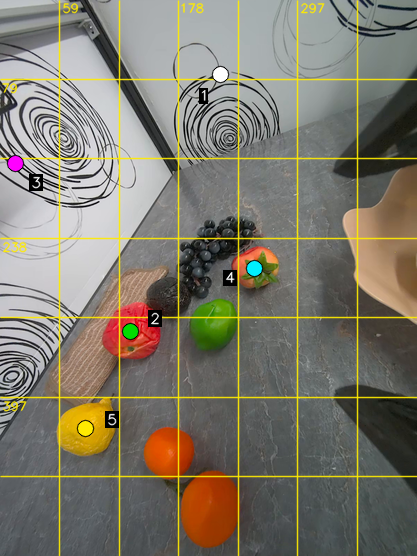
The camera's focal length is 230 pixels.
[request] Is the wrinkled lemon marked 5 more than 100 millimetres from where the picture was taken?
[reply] Yes.
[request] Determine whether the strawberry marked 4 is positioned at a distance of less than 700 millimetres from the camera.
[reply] Yes.
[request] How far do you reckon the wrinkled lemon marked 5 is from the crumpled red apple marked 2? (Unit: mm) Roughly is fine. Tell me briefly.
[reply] Looks like 107 millimetres.
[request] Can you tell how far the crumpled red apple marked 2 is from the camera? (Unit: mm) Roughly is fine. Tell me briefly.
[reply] 294 millimetres from the camera.
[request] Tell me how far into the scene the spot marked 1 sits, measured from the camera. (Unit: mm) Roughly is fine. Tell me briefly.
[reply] 648 millimetres from the camera.
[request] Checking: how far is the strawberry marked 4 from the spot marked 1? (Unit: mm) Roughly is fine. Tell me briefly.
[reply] Approximately 651 millimetres.
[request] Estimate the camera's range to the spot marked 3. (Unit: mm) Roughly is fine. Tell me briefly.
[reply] 454 millimetres.
